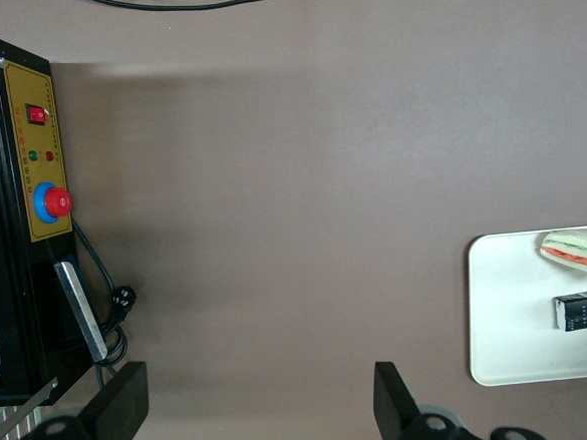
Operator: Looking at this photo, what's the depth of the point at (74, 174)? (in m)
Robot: 0.561
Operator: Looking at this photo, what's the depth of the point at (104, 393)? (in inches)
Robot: 4.5
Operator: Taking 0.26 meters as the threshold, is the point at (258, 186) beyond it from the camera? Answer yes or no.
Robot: Yes.
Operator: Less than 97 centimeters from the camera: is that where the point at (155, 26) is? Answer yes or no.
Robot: Yes.
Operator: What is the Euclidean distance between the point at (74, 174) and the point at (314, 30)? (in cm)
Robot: 39.6
